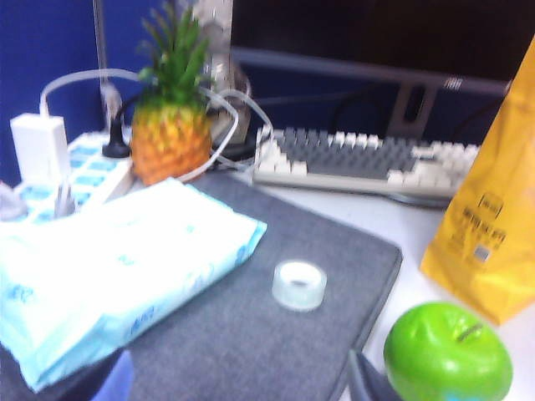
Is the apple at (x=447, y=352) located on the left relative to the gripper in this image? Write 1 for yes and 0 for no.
0
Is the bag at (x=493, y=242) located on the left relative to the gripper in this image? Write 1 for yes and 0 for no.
0
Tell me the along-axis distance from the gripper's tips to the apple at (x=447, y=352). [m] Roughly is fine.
0.10
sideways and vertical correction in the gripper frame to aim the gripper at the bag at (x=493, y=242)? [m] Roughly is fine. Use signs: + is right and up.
(0.20, -0.11)
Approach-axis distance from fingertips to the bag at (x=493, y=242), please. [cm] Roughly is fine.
21
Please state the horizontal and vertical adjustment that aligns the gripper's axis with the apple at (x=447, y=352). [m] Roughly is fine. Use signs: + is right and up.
(0.12, -0.12)
